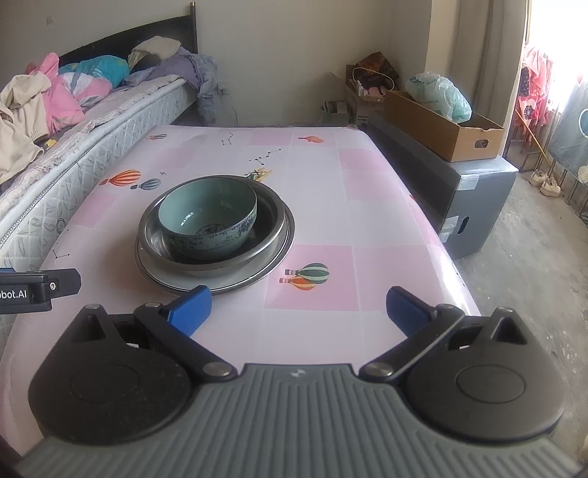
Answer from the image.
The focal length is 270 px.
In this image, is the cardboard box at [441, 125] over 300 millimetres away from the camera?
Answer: yes
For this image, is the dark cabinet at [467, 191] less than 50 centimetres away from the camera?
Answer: no
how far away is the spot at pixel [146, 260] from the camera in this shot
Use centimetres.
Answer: around 26.8 centimetres
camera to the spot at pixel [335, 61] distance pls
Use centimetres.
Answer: around 163.9 centimetres
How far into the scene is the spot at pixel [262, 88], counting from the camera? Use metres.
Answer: around 1.761 metres
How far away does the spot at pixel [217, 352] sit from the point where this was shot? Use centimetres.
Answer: around 23.6 centimetres
